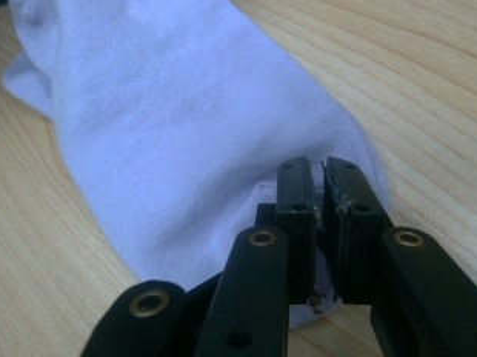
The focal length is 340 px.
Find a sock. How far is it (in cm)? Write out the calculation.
Pixel: (182, 103)
Edges: (72, 178), (273, 43)
Span in the image = sqrt((273 - 72)^2 + (178 - 43)^2) = 242 px
Real span: about 7.5 cm
Depth = focal length * real span / span in the image = 340 * 7.5 / 242 = 10.5 cm
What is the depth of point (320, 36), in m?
0.145
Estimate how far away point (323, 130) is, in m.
0.098
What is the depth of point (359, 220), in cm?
7.2
